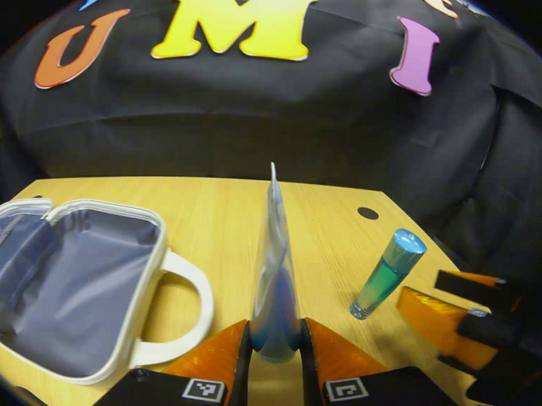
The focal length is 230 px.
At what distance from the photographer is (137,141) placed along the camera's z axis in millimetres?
459

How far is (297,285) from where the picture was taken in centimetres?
28.5

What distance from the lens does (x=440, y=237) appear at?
0.65 m

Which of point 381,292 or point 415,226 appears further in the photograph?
point 415,226

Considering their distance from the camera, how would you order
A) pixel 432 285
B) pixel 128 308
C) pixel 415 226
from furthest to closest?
1. pixel 415 226
2. pixel 432 285
3. pixel 128 308

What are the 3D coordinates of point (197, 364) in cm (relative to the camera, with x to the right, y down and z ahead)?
(-3.5, 8.0, 7.2)

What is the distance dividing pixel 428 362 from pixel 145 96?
0.75 m

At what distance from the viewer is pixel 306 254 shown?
1.137 ft

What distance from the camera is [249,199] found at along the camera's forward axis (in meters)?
0.48

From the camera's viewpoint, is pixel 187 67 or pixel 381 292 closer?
pixel 381 292

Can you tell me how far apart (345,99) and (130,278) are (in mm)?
573

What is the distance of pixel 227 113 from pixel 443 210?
79.5cm

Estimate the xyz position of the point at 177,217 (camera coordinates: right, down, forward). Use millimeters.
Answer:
(-171, 27, 391)

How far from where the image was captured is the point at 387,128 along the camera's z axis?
1.684 ft

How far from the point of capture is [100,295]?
0.20 metres

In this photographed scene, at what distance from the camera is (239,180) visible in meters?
0.56

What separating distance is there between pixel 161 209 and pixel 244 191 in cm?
18.9
